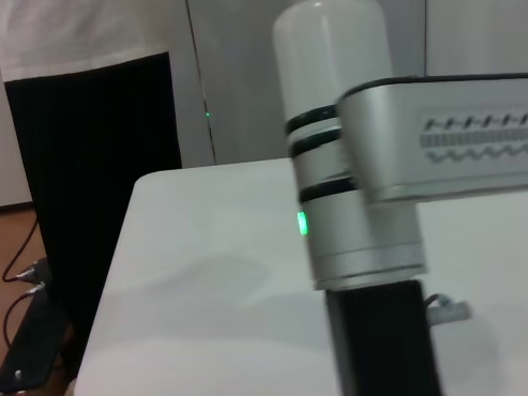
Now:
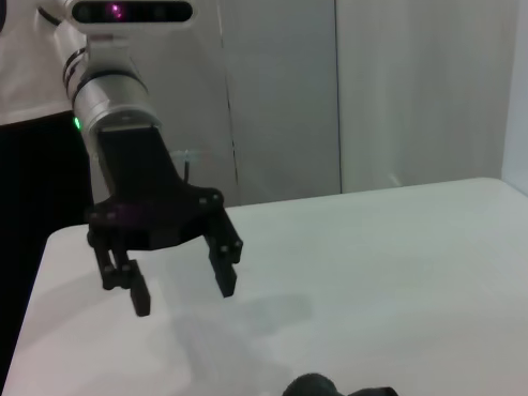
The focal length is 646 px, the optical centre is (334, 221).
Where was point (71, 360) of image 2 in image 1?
[155, 305]
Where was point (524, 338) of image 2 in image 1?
out of view
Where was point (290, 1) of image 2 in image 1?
out of view
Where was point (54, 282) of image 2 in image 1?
[140, 226]
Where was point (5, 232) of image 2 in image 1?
[98, 174]
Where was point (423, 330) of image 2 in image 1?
[514, 291]
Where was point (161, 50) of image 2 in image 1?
out of view
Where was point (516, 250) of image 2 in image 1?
out of view
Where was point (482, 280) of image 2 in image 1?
out of view
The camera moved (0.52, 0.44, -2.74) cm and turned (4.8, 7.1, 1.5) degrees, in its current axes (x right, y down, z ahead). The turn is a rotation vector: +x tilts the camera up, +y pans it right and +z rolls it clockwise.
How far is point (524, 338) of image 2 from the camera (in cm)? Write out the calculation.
In image 1: out of view, so can't triangulate
Depth ≈ 55.7 cm
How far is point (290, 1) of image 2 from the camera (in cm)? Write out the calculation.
In image 1: out of view, so can't triangulate
Depth ≈ 184.9 cm
